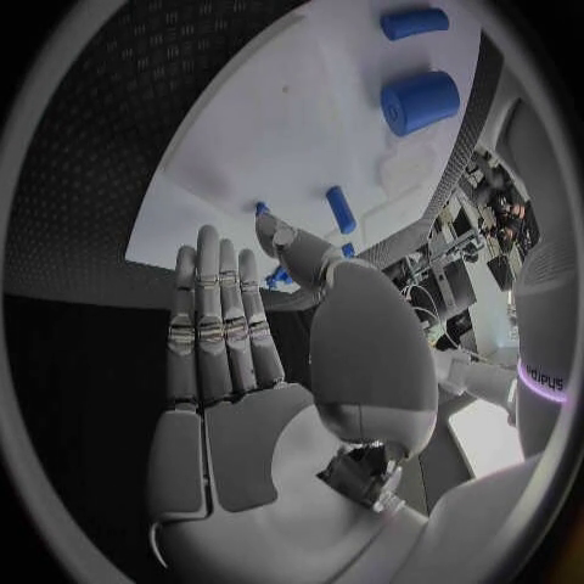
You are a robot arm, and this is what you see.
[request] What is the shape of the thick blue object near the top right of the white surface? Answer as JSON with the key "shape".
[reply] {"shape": "cylinder"}
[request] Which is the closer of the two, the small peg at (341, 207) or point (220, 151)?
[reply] Point (220, 151).
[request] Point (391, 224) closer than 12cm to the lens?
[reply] No
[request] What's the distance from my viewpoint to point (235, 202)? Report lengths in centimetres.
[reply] About 13.2cm.
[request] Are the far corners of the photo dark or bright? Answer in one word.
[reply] Dark
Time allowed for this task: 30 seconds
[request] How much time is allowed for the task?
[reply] The task is allowed 30 seconds.
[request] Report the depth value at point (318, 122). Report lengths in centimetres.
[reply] It's roughly 9.1cm from the lens.
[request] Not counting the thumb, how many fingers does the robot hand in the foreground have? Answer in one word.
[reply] Four
